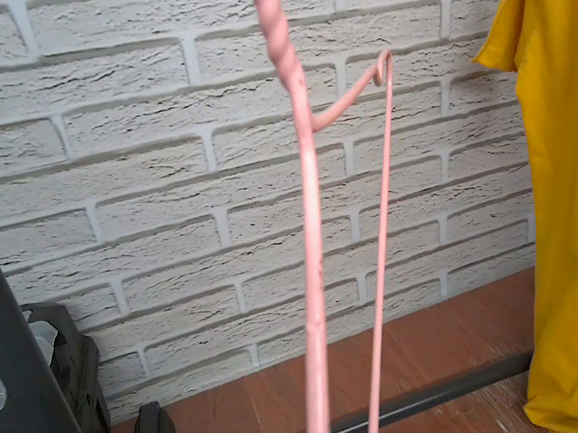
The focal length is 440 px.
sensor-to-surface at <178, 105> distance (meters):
0.479
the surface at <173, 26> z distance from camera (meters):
0.449
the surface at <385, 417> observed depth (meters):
0.461
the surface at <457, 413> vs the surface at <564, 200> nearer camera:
surface at <564, 200>
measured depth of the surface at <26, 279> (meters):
0.501
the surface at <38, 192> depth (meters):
0.474
